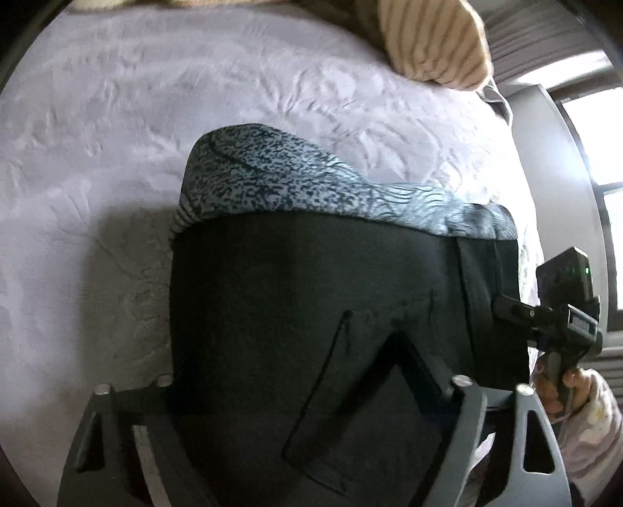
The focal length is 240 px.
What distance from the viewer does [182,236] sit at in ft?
0.338

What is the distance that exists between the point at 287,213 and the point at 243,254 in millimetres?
32

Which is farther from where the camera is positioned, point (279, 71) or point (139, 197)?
point (279, 71)

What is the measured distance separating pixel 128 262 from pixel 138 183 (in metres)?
0.042

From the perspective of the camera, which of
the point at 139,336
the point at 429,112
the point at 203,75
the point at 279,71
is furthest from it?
the point at 429,112

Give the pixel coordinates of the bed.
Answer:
[117,137]

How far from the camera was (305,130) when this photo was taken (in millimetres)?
144

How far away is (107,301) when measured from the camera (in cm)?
8.4

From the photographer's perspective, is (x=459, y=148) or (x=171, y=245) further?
(x=459, y=148)

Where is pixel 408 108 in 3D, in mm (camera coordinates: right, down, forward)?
(105, -173, 208)

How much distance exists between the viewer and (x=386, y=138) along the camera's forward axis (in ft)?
0.569

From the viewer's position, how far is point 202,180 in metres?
0.102

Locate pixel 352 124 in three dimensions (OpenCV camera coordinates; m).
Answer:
(0.030, -0.109, 0.162)

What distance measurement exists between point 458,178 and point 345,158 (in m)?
0.160

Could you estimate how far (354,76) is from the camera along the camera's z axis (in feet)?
0.579

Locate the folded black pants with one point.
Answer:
(312,320)

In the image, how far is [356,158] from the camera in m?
0.159

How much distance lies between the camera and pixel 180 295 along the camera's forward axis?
0.317ft

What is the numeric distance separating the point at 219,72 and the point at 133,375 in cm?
19.4
